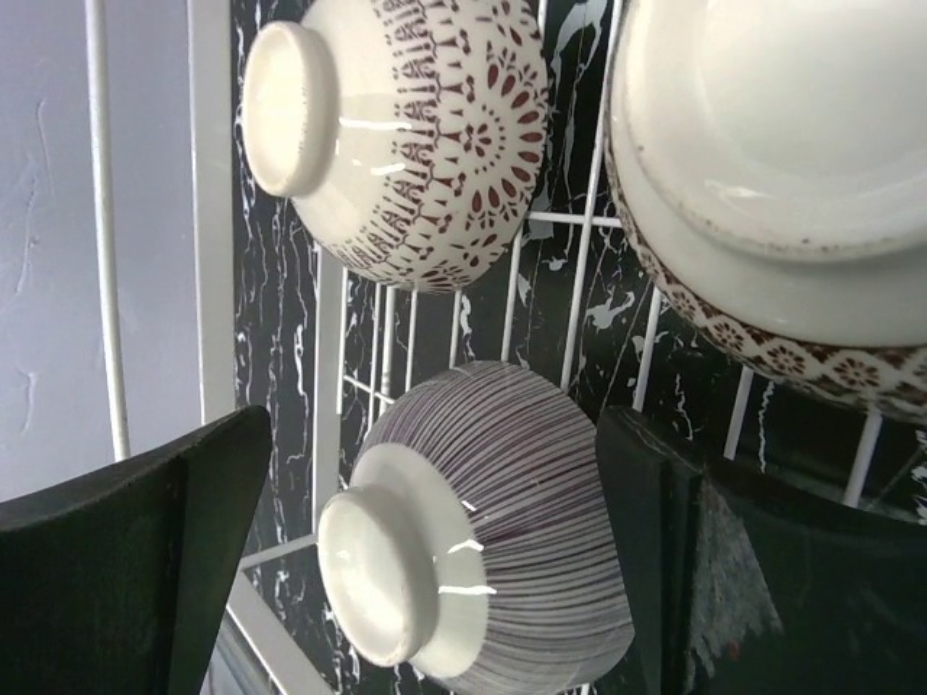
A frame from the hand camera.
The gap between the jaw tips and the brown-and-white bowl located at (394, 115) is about 0.082m.
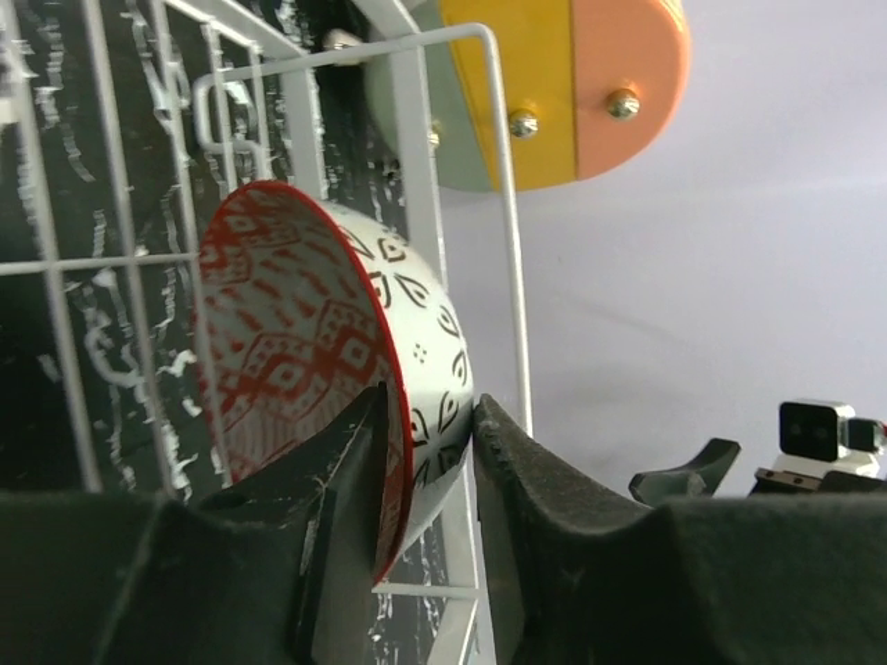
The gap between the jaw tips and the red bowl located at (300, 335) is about 0.058m.
